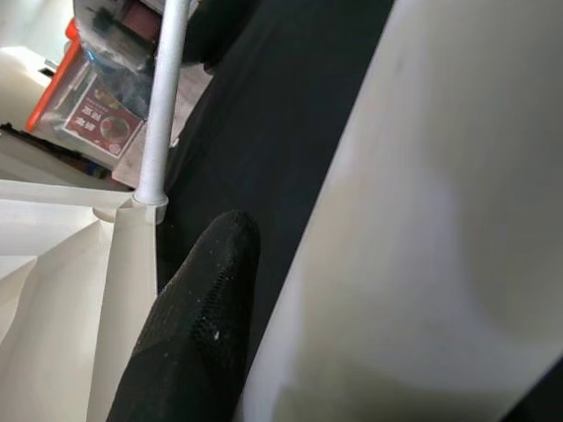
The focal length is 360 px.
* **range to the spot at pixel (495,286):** 7 cm.
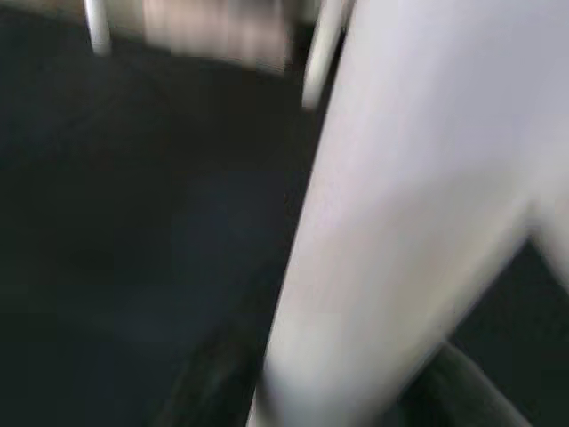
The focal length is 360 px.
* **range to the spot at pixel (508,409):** 6 cm.
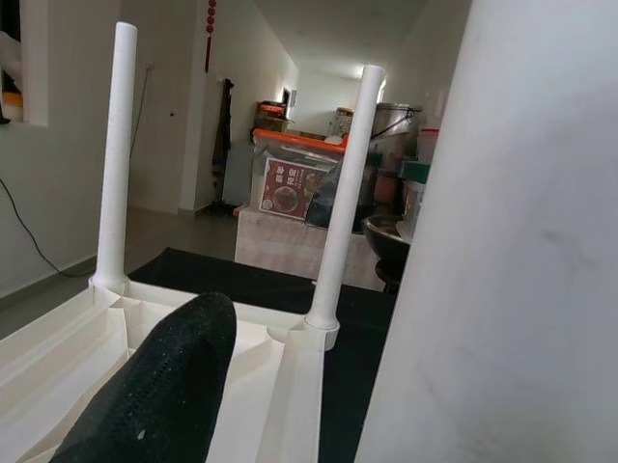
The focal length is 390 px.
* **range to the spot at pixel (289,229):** 136 cm.
